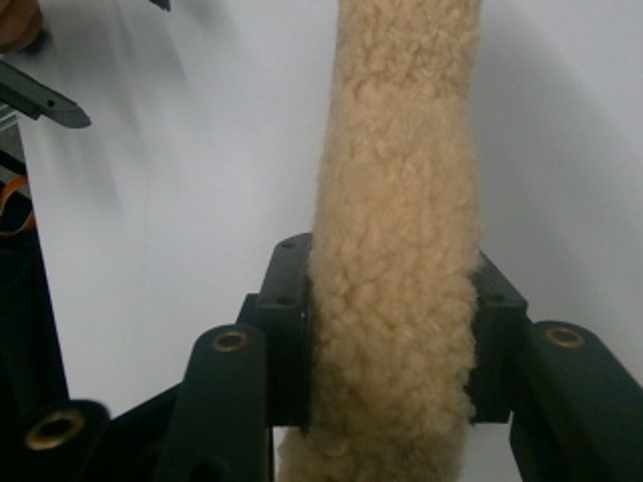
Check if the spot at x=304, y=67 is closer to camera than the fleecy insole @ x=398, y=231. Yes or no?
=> No
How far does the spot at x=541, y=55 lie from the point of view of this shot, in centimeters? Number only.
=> 20.1
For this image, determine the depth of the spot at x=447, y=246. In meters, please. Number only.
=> 0.079
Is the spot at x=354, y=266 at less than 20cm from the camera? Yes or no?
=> Yes
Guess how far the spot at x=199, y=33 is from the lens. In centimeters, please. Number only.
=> 25.9
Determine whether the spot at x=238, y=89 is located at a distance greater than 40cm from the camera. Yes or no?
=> No
